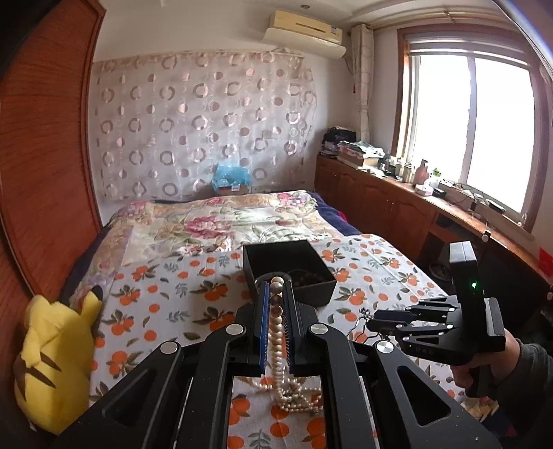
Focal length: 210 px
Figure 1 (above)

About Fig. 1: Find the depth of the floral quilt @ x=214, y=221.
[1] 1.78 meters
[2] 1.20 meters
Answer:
[2]
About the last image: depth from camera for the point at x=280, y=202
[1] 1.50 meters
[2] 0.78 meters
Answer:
[1]
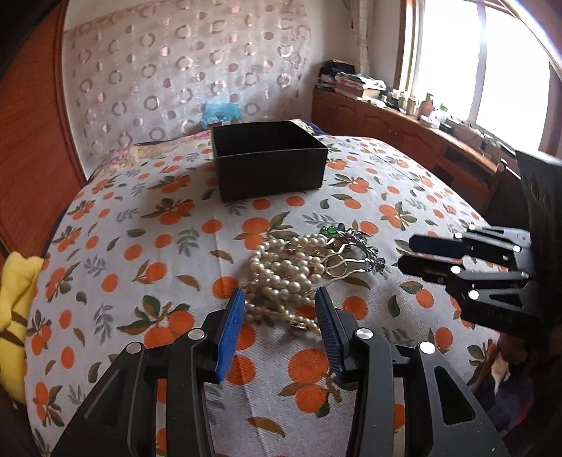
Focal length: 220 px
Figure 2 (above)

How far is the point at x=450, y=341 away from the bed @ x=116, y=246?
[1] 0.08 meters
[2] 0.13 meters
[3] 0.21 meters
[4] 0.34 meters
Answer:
[4]
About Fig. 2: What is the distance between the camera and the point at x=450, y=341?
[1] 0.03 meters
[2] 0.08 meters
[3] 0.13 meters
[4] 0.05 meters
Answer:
[3]
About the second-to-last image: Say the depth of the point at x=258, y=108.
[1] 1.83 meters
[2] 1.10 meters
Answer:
[1]
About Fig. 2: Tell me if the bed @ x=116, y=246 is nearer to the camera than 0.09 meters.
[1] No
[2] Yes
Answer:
[1]
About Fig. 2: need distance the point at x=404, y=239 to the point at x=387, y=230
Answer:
0.02 meters.
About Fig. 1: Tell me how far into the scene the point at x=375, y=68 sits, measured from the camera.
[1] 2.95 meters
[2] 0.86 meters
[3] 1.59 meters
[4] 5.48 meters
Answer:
[3]
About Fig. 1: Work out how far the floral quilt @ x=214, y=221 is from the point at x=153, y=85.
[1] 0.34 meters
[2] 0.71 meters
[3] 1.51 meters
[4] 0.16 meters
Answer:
[3]
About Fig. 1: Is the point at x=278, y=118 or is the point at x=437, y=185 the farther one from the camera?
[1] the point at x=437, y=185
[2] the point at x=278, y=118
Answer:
[2]
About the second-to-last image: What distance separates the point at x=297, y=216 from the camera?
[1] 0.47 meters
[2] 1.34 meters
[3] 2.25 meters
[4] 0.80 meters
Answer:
[2]
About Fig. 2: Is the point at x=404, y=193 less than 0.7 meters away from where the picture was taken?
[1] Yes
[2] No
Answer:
[1]
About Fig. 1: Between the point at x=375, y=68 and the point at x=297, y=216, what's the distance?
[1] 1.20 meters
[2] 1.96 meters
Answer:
[2]
